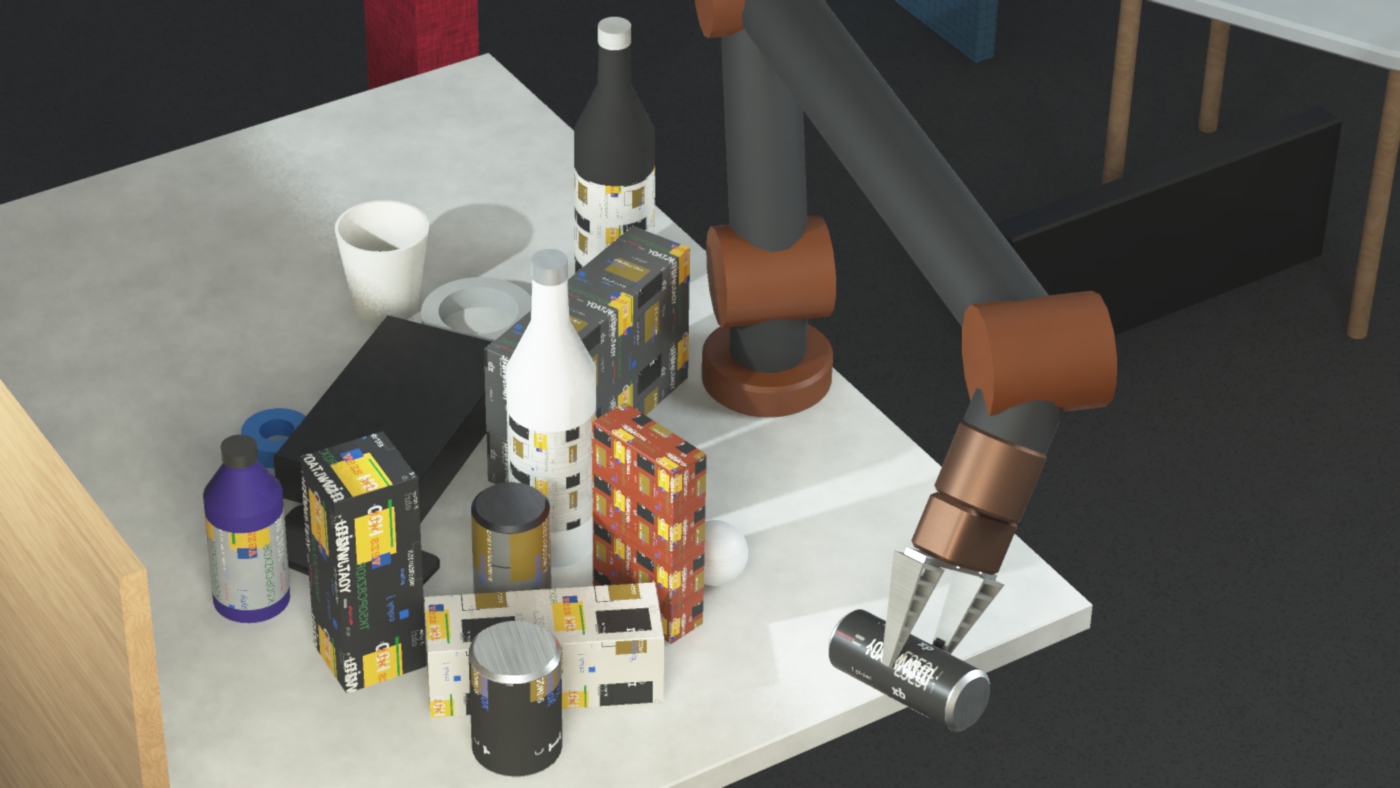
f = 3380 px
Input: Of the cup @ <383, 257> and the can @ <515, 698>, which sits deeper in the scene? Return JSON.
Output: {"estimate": "cup"}
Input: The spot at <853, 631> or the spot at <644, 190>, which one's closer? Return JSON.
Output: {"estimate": "spot at <853, 631>"}
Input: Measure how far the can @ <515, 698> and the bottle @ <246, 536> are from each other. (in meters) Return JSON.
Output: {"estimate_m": 0.30}
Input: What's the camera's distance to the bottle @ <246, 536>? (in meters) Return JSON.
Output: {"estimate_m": 2.82}
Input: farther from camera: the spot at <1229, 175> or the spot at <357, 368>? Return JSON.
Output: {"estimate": "spot at <1229, 175>"}
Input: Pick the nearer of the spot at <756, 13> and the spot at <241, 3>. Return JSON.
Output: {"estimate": "spot at <756, 13>"}
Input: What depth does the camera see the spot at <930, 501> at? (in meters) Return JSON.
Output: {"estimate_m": 2.68}
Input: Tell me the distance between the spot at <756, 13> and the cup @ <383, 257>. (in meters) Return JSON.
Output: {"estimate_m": 0.46}
